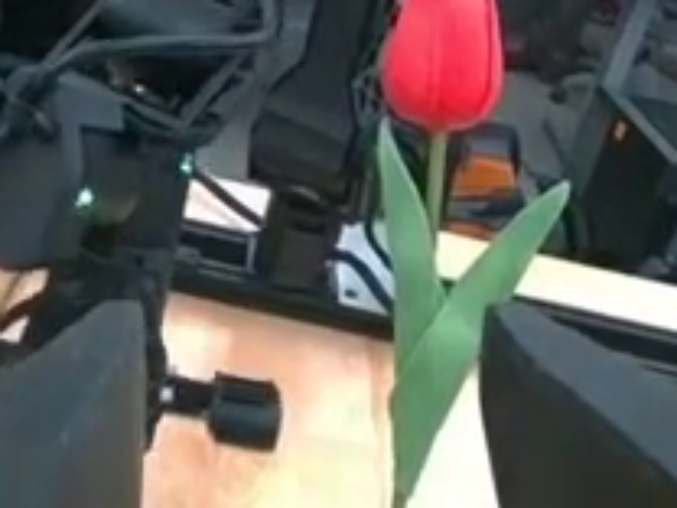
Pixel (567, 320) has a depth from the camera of 81 cm.
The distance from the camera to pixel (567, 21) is 343 cm.
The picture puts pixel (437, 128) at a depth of 31 cm.
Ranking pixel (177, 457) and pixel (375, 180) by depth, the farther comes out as pixel (375, 180).
